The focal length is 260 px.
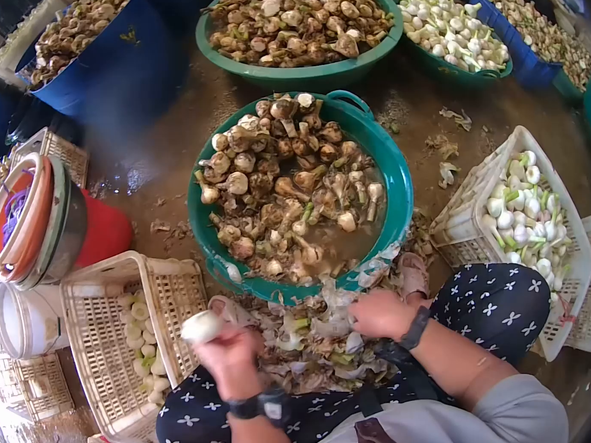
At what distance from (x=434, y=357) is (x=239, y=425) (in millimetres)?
297

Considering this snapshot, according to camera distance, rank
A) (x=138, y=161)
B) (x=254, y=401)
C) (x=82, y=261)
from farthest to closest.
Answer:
1. (x=138, y=161)
2. (x=82, y=261)
3. (x=254, y=401)

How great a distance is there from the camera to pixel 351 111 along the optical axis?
2.134 feet

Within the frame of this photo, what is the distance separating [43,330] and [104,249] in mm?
438

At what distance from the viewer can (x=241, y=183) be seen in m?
0.614

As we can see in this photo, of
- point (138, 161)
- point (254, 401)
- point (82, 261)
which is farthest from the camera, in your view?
point (138, 161)

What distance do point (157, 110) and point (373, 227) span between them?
0.934 meters

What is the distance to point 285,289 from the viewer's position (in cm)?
62.0

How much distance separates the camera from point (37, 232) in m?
0.355

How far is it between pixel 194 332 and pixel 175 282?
0.297 metres

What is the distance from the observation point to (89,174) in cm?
90.4

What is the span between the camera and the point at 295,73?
2.142 feet

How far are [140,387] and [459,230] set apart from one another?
1084mm

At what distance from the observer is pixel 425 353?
1.048ft

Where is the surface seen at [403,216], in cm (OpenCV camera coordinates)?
(26.7, -1.1, 60.9)

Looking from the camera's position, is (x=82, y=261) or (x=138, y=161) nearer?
(x=82, y=261)

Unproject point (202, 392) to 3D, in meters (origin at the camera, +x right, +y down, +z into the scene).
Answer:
(-0.153, 0.313, 0.379)

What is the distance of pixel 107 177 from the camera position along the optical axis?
88.0 cm

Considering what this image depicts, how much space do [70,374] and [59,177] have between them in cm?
110.2

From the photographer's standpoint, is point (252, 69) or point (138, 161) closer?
point (252, 69)

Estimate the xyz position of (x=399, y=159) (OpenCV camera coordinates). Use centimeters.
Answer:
(26.8, -15.3, 61.4)

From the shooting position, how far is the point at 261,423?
29.2 centimetres
